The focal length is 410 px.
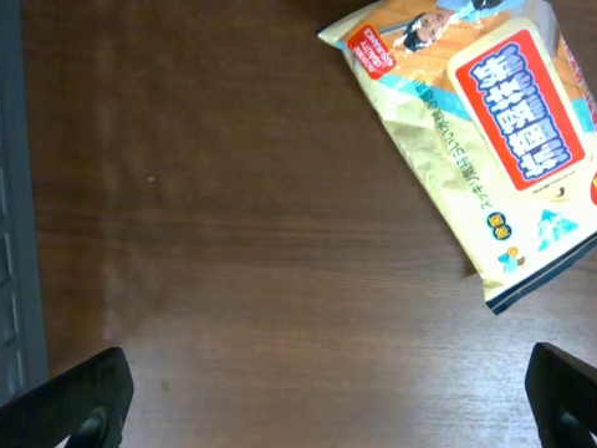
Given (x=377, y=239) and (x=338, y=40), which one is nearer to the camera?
(x=338, y=40)

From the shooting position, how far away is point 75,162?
277mm

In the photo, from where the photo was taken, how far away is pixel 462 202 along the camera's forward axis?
0.252 metres

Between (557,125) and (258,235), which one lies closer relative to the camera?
(557,125)

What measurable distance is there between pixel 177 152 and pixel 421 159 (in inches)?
6.28

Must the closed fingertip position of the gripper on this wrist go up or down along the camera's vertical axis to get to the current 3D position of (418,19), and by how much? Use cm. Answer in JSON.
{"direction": "up", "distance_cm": 14.4}

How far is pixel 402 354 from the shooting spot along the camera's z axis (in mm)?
304

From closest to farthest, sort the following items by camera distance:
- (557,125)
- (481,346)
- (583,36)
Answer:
(557,125)
(583,36)
(481,346)

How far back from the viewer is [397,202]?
277 mm

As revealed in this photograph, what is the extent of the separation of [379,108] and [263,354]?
7.66 inches

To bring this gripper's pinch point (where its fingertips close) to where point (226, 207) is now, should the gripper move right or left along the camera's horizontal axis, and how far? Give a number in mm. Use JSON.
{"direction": "left", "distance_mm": 55}

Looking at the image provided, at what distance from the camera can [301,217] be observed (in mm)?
281

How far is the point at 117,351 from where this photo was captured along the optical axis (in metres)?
0.095

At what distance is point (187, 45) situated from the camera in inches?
10.17

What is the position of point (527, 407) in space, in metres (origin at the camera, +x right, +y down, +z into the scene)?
(0.188, 0.150, 0.313)

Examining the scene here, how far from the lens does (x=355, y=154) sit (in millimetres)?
271

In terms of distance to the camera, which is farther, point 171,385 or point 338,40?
point 171,385

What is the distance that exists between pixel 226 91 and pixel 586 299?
0.303 metres

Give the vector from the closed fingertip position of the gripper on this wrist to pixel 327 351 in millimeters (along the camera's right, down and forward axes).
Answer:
(15, 62, 210)

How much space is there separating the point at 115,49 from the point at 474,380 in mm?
347

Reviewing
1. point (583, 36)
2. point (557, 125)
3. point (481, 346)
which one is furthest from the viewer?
point (481, 346)

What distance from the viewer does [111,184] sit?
279 mm

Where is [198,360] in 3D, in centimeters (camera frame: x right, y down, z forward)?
(-7.4, 10.2, 30.8)

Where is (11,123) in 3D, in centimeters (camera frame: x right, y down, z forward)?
(-17.6, -6.2, 26.2)

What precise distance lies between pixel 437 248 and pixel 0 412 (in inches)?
10.30

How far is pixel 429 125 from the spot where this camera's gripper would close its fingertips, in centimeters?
19.5

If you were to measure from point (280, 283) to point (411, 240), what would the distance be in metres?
0.098
